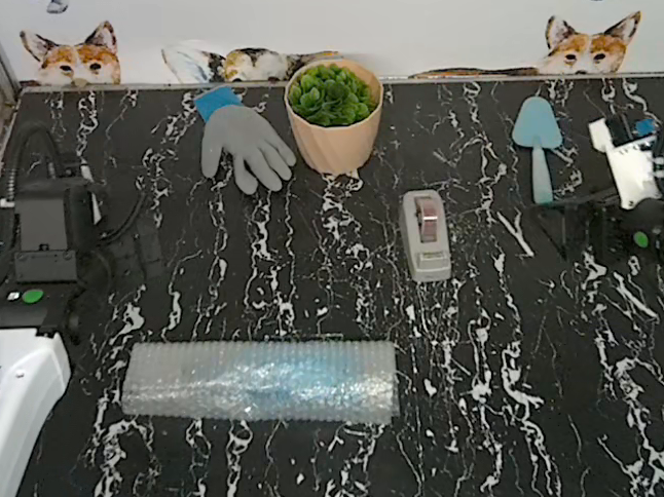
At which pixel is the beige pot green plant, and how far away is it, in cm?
(334, 111), 104.9 cm
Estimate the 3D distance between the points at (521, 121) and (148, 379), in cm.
65.9
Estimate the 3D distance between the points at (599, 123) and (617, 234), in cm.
10.9
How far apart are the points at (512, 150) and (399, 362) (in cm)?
38.8
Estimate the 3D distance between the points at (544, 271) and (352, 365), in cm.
31.3
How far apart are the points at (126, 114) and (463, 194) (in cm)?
53.6
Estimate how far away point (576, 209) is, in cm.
73.9
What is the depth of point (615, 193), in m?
0.74
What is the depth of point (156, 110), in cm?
121.0
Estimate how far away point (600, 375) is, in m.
0.92
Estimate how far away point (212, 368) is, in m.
0.86
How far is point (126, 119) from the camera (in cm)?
120.5
